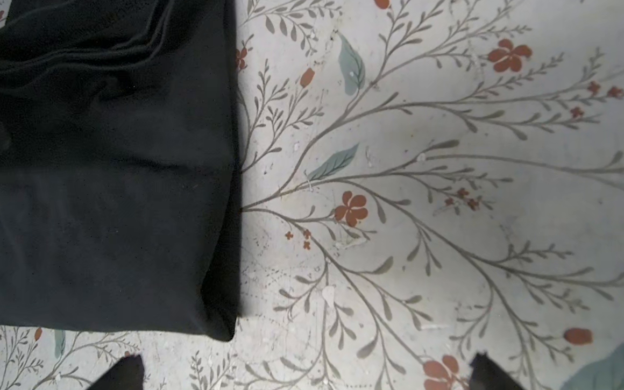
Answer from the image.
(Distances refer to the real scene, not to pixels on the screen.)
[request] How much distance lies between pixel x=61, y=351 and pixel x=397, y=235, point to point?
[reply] Pixel x=397, y=235 lies at a distance from pixel x=61, y=351 of about 23.6 cm.
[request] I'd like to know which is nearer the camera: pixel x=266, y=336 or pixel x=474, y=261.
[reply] The nearer to the camera, of pixel x=266, y=336 and pixel x=474, y=261, is pixel x=474, y=261.
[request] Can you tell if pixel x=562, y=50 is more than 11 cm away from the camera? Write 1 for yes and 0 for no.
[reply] 1
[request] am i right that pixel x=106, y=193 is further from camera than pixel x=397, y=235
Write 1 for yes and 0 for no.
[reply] 1
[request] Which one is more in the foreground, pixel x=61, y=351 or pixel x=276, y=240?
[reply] Of pixel x=61, y=351 and pixel x=276, y=240, the one in front from the camera's view is pixel x=276, y=240.
